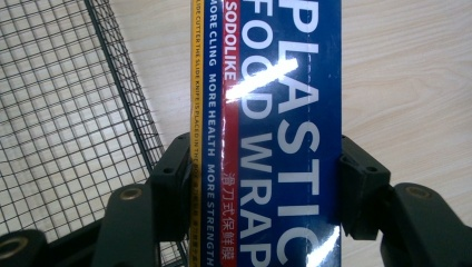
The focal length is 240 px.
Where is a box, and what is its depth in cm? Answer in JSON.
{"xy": [266, 141], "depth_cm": 8.1}
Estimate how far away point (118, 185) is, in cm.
25.0
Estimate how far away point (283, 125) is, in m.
0.08
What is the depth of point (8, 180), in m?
0.24
